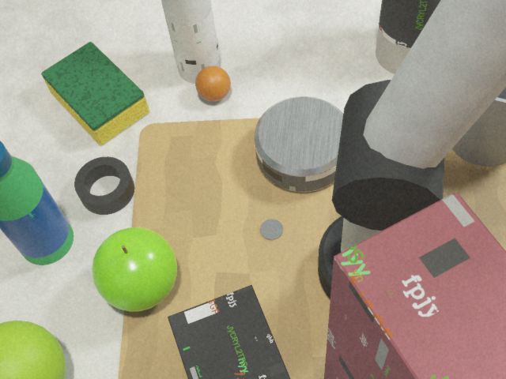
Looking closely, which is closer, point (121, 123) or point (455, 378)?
point (455, 378)

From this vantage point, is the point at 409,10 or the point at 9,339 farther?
the point at 409,10

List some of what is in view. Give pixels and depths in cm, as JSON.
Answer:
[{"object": "ball", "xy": [213, 84], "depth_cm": 63.7}]

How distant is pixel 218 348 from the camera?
45.5cm

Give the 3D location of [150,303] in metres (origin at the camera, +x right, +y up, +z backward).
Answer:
(-0.079, -0.088, -0.527)

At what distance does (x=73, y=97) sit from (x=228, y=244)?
8.07 inches

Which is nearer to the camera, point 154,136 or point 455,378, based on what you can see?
point 455,378

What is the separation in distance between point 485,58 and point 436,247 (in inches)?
3.73

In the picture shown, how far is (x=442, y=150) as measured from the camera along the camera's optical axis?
14.34 inches

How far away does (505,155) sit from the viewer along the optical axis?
1.945ft

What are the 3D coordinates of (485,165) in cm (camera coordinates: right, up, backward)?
(20.5, 2.1, -60.3)

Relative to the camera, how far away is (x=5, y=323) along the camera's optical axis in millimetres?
502

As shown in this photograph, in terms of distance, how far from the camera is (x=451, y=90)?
0.319 meters

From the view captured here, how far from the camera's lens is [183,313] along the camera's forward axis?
1.541 feet

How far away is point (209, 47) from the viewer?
64.2cm

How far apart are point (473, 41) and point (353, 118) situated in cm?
12.4

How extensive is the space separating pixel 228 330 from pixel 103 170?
0.228 metres

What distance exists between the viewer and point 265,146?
0.589m
